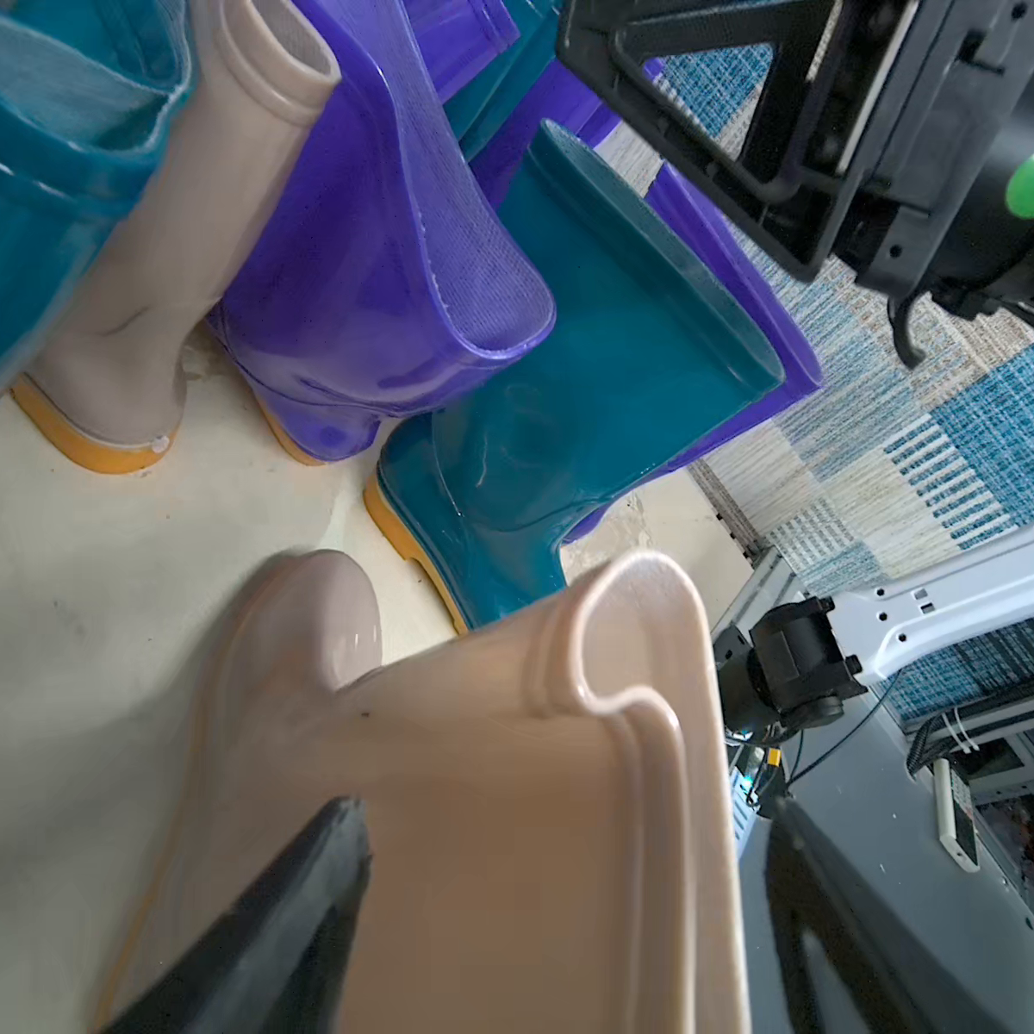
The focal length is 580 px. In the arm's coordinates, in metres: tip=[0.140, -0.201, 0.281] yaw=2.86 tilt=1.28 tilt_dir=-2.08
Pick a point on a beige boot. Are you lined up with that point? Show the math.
Beige boot: pixel (100, 393)
Spot straight below the gripper: (217, 976)
Offset right in the picture ≈ -0.149 m
Offset up in the picture ≈ 0.217 m
Picture right, in the arm's axes = (cos(yaw), sin(yaw)) = (cos(2.86), sin(2.86)) = (-0.961, 0.278)
Picture up, in the arm's axes = (-sin(yaw), cos(yaw)) = (-0.278, -0.961)
Move = offset right × picture right + offset up × picture up = -0.149 × (-0.961, 0.278) + 0.217 × (-0.278, -0.961) = (0.083, -0.250) m
New position = tip + move = (0.140, -0.201) + (0.083, -0.250) = (0.223, -0.451) m
Length of the move = √(0.083² + (-0.250)²) = 0.263 m
Lined up (within 0.02 m)? 0.263 ≥ 0.02, so no
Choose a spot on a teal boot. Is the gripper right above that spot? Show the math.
Teal boot: pixel (657, 360)
Spot straight below the gripper: (217, 976)
Offset right in the picture ≈ 0.078 m
Offset up in the picture ≈ 0.221 m
Picture right, in the arm's axes = (cos(yaw), sin(yaw)) = (cos(2.86), sin(2.86)) = (-0.961, 0.278)
Picture up, in the arm's axes = (-sin(yaw), cos(yaw)) = (-0.278, -0.961)
Move = offset right × picture right + offset up × picture up = 0.078 × (-0.961, 0.278) + 0.221 × (-0.278, -0.961) = (-0.136, -0.191) m
New position = tip + move = (0.140, -0.201) + (-0.136, -0.191) = (0.004, -0.392) m
Length of the move = √((-0.136)² + (-0.191)²) = 0.234 m
Lined up (within 0.02 m)? 0.234 ≥ 0.02, so no
